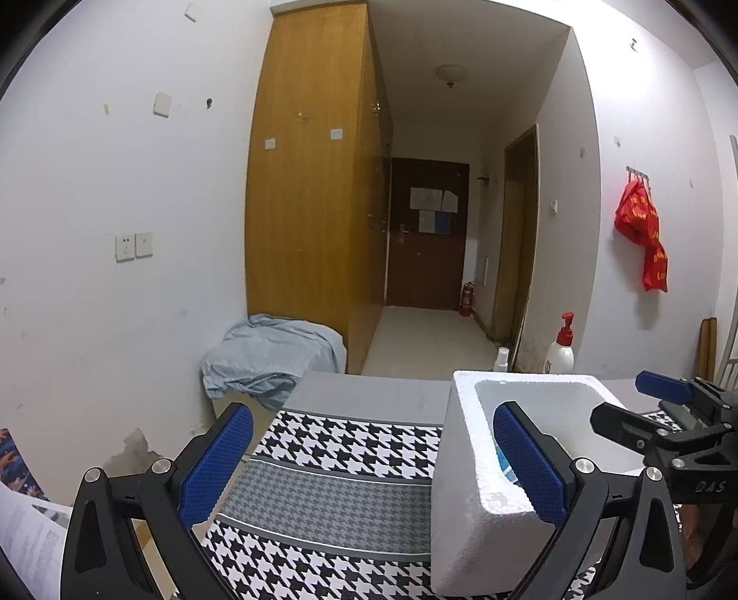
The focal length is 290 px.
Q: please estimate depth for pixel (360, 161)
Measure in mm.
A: 1446
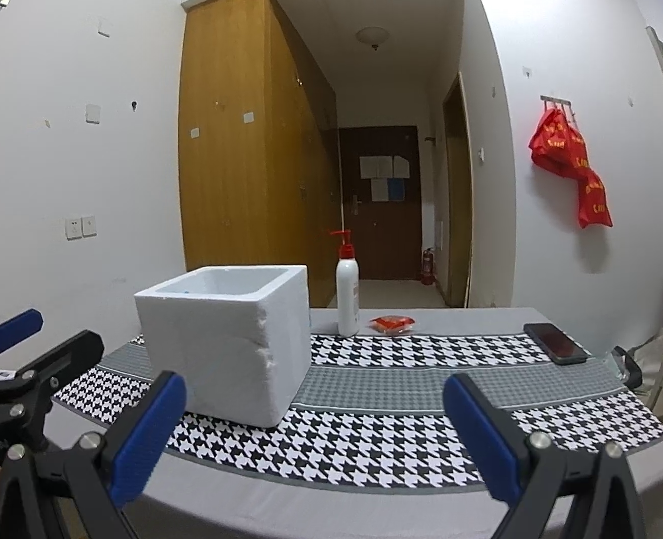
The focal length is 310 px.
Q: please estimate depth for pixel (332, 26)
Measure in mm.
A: 2054
